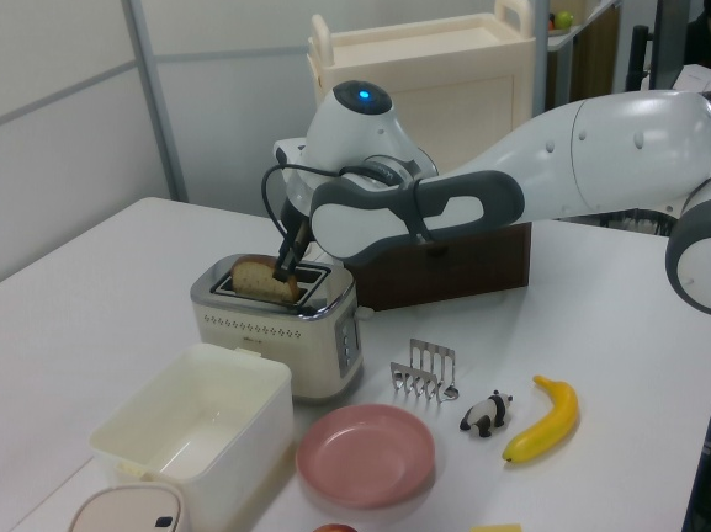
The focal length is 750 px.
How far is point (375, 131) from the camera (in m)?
0.85
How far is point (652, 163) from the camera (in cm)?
64.7
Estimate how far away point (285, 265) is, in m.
1.03
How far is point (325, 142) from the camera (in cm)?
87.7
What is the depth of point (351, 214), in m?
0.80
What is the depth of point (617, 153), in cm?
65.9
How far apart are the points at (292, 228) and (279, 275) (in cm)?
12.5
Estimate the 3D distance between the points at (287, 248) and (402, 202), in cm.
29.6
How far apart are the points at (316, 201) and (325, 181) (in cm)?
9.4
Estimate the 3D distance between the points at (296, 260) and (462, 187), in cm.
39.8
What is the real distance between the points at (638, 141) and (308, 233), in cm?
47.2
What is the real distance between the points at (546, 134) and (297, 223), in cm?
39.0
